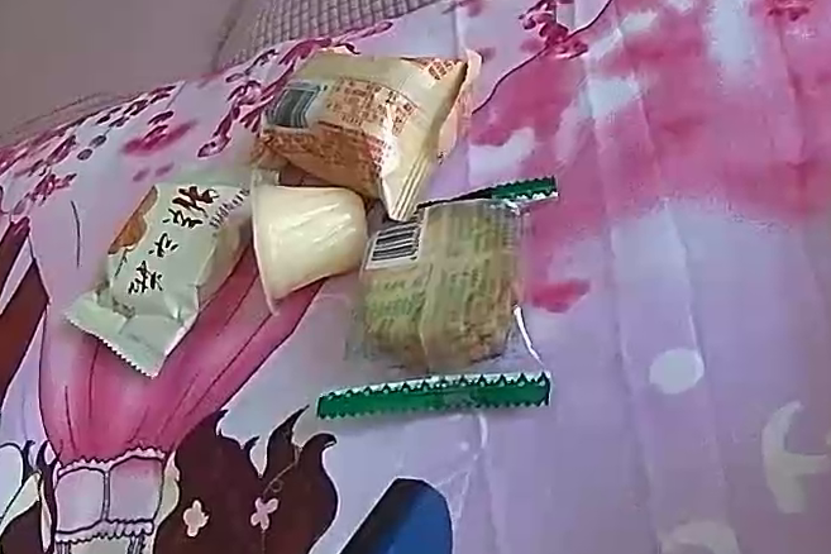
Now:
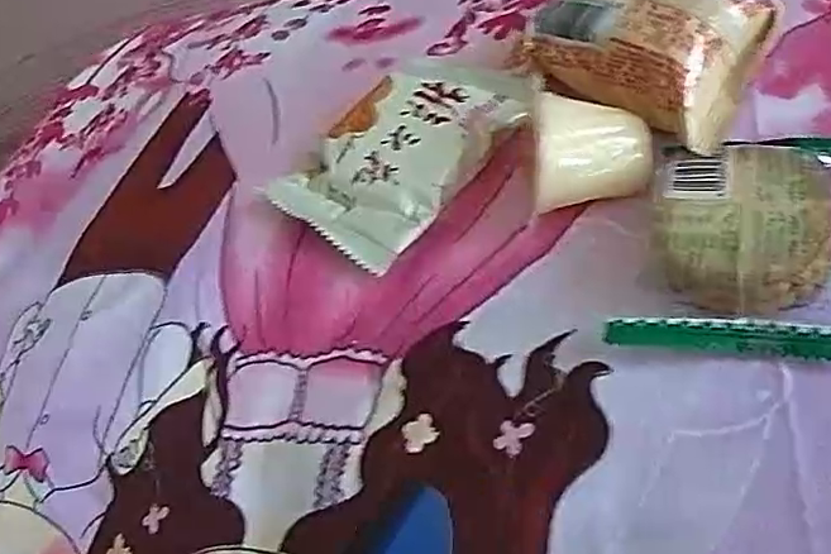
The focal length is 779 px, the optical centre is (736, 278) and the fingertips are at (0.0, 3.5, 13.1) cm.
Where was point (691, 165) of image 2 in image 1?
[391, 233]
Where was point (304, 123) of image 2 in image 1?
[100, 241]
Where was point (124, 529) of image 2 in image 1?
out of view
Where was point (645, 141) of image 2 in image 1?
[358, 215]
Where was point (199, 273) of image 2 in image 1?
[23, 395]
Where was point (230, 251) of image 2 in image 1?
[46, 370]
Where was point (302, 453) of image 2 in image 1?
[113, 548]
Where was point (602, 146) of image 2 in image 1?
[312, 229]
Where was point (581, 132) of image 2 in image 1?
[292, 219]
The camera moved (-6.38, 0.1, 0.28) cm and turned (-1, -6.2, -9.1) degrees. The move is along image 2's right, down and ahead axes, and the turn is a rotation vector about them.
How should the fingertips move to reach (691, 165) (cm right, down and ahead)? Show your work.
In image 1: (391, 233)
Lens distortion: too large to triangulate
Estimated depth ≈ 22.8 cm
Right of the camera = (x − centre x) × depth / focal length = (691 − 736) × 22.8 / 779 = -1.3 cm
Down from the camera = (y − centre y) × depth / focal length = (165 − 278) × 22.8 / 779 = -3.3 cm
Offset = (right, down, depth) − fingertips = (-1.3, -3.3, 22.8) − (0.0, 3.5, 13.1) = (-1.3, -6.8, 9.7) cm
Would closing now pinch that exact spot? no
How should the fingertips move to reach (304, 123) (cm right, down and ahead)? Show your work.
In image 1: (100, 241)
Lens distortion: too large to triangulate
Estimated depth ≈ 27.6 cm
Right of the camera ≈ -17.5 cm
Down from the camera ≈ -6.3 cm
Offset = (right, down, depth) − fingertips = (-17.5, -6.3, 27.6) − (0.0, 3.5, 13.1) = (-17.5, -9.8, 14.5) cm
Would closing now pinch that exact spot? no
